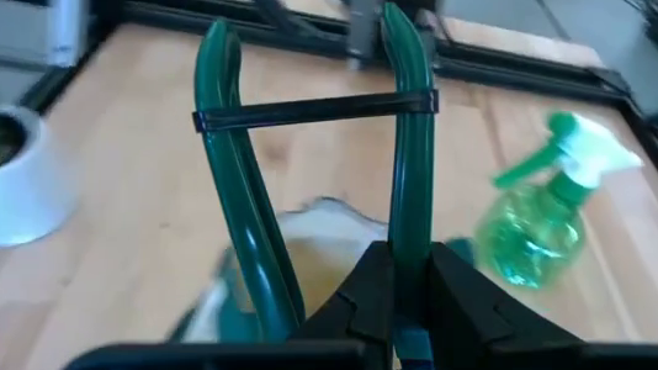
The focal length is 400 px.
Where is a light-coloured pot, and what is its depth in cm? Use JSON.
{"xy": [27, 195], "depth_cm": 27.3}
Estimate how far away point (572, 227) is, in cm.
33.5
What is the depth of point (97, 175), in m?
0.35
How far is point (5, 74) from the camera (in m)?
0.40
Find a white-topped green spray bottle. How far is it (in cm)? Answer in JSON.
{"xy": [531, 232], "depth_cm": 33.6}
